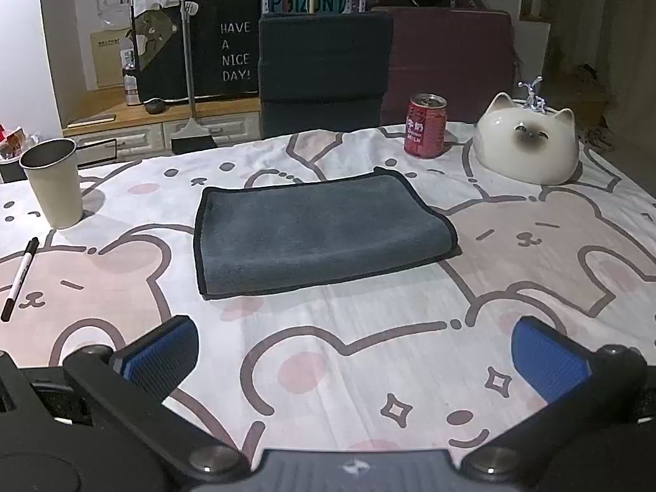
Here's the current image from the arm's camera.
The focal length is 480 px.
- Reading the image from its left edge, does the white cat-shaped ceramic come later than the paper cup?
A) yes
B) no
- A)
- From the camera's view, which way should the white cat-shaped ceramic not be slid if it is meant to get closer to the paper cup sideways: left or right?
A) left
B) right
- B)
